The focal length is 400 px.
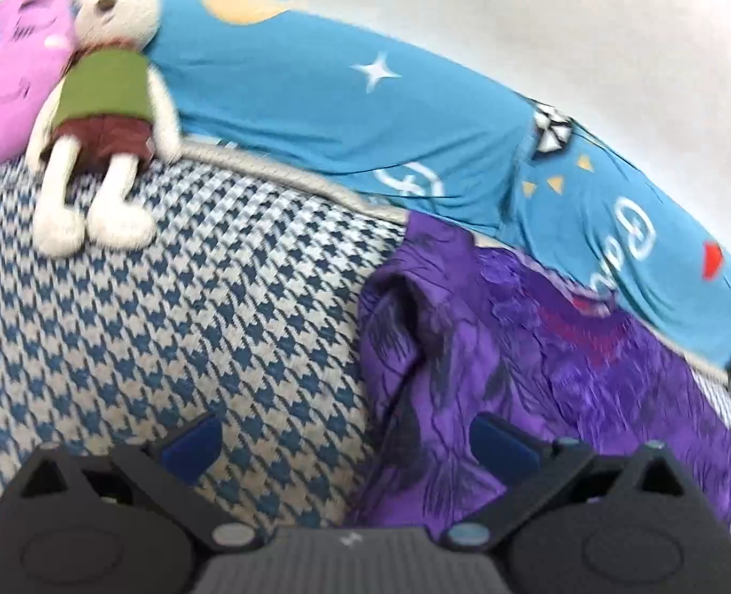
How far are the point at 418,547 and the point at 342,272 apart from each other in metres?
0.29

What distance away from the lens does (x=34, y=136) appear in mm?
274

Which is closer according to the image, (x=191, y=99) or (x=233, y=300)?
(x=233, y=300)

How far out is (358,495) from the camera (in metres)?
0.20

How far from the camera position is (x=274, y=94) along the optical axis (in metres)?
0.39

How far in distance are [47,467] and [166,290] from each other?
0.22 meters

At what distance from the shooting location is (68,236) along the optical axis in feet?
0.77

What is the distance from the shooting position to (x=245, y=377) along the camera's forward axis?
0.24 meters

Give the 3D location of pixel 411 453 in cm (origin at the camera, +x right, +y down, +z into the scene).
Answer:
(2.4, 8.0, 19.2)

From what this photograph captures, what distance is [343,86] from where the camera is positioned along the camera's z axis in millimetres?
380

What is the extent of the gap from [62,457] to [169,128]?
0.37 meters

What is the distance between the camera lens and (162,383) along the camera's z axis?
215 millimetres

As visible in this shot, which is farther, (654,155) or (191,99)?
(654,155)

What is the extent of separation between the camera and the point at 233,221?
33.4 centimetres

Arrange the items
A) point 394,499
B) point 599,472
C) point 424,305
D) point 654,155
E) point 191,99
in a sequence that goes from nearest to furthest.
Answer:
point 599,472
point 394,499
point 424,305
point 191,99
point 654,155

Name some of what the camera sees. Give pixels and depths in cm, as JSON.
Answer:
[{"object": "houndstooth bed cover", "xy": [156, 319], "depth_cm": 24.9}]

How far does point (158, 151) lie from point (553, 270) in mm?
433

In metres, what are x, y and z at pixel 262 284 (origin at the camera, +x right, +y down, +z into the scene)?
(-0.078, -0.010, 0.298)
